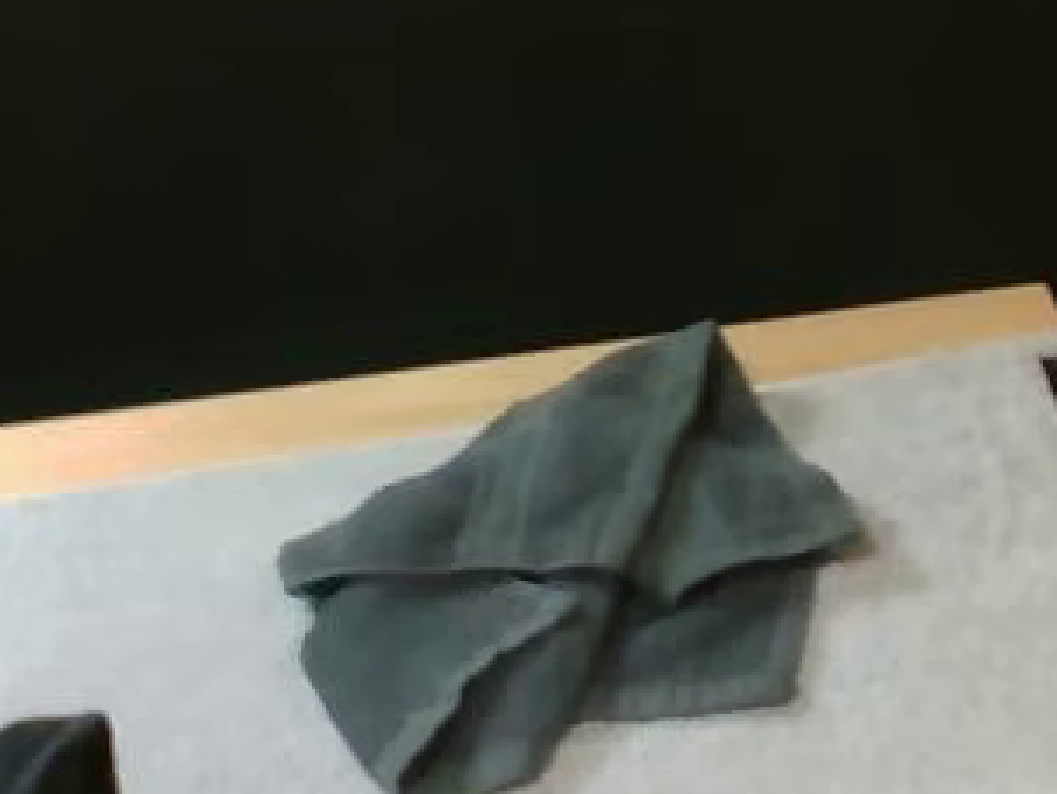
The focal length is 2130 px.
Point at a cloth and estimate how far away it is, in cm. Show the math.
Location: (607, 561)
Endpoints: (334, 723), (812, 467)
Apparent size = sqrt((812 - 334)^2 + (723 - 467)^2) = 542 px
Actual size: about 19.2 cm
Depth = focal length * actual size / apparent size = 2130 * 19.2 / 542 = 75.5 cm
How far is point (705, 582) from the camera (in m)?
0.722
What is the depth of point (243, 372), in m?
1.447
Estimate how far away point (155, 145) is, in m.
1.345
